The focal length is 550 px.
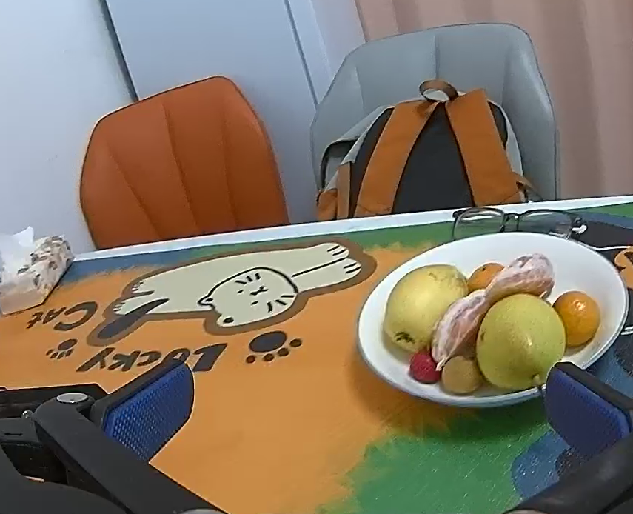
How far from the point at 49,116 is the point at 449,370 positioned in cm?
112.4

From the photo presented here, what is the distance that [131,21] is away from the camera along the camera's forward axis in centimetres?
126.5

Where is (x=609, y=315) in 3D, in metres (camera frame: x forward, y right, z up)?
(0.354, 0.208, -0.044)

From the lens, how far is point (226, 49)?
124.1 centimetres

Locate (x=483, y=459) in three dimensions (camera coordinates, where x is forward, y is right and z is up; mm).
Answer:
(324, 104, -130)

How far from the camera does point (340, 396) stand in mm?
418

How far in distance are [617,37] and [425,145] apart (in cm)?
93.6

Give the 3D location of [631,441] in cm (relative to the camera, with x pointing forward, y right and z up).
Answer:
(7.1, 4.7, -2.9)

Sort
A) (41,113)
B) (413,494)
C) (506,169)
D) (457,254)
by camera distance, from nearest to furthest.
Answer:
(413,494), (457,254), (506,169), (41,113)

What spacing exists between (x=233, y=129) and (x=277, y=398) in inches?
35.18

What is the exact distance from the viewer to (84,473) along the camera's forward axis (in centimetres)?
7.0

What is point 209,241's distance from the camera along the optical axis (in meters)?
0.765

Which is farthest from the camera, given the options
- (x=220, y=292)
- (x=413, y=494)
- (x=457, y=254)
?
(x=220, y=292)

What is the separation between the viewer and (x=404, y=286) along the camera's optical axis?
1.343 feet

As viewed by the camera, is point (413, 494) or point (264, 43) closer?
point (413, 494)

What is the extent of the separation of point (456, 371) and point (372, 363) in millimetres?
59

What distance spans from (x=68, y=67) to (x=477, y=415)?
1233mm

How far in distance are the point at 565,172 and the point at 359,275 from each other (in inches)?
50.30

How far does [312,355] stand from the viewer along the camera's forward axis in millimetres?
476

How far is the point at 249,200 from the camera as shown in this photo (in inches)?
49.39

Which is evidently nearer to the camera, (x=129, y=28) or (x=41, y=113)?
(x=41, y=113)

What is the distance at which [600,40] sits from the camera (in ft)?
4.413

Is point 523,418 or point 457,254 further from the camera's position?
point 457,254
